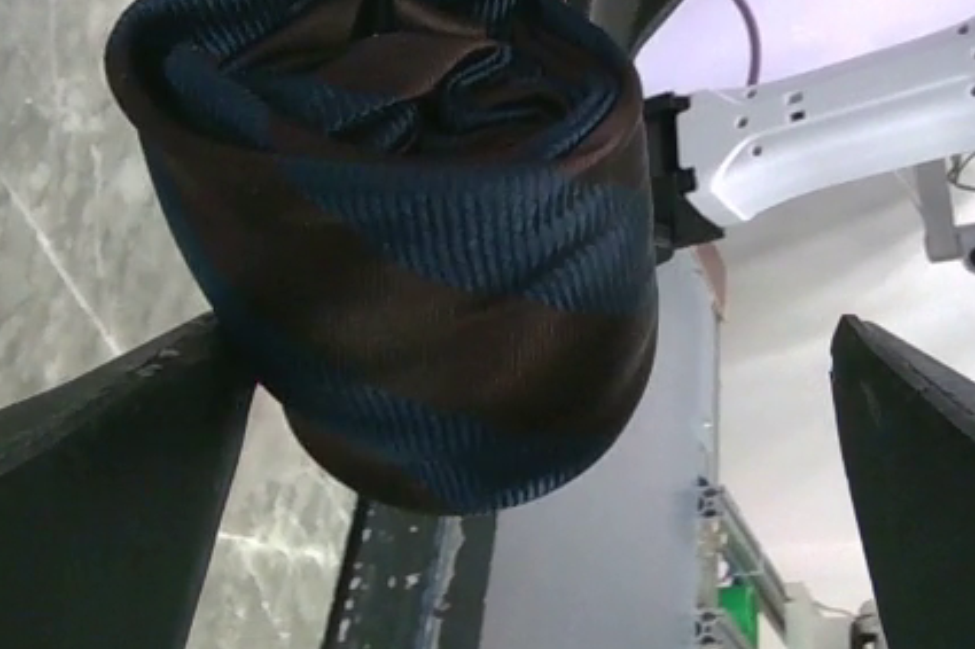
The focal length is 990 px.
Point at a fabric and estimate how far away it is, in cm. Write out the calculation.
Location: (379, 104)
Opposite edges: (218, 314), (637, 75)
Size in the image = sqrt((637 - 218)^2 + (314 - 75)^2) = 482 px
Actual size: about 6.1 cm
Depth = focal length * actual size / size in the image = 990 * 6.1 / 482 = 12.5 cm
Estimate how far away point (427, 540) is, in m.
0.499
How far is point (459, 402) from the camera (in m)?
0.122
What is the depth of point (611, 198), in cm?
11.7
